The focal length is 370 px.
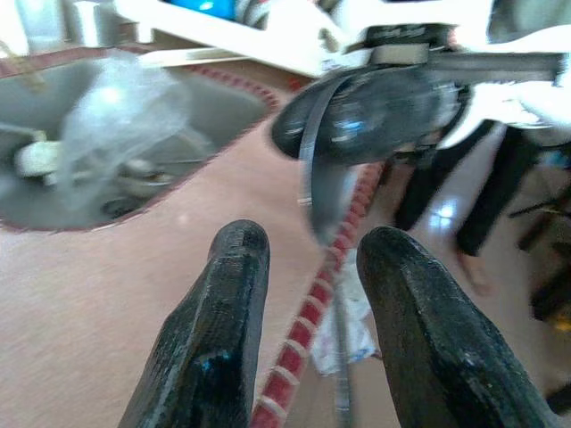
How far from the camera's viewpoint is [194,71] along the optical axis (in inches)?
23.38

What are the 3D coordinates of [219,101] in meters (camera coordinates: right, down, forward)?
(-0.113, -0.187, 0.600)

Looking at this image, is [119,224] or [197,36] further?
[197,36]

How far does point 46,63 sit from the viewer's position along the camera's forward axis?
517 millimetres

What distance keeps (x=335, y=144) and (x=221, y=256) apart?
0.05 m

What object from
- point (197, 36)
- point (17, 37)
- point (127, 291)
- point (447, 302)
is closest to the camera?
point (447, 302)

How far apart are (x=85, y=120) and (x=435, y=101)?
53.3cm

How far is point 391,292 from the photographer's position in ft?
0.26

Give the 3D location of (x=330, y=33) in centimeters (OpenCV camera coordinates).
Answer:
(6.5, -27.2, 54.3)

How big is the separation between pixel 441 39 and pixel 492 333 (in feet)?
0.43

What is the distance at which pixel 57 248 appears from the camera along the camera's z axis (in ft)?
0.81

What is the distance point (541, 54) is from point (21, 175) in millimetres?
609

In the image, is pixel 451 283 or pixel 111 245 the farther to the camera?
pixel 111 245

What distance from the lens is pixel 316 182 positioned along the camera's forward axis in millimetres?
105

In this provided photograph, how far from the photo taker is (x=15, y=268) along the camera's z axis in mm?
230

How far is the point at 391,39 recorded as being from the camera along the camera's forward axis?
0.15 m

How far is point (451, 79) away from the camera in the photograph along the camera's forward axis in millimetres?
143

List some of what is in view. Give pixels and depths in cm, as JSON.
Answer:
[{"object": "spoon", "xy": [311, 178], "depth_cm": 10.2}]
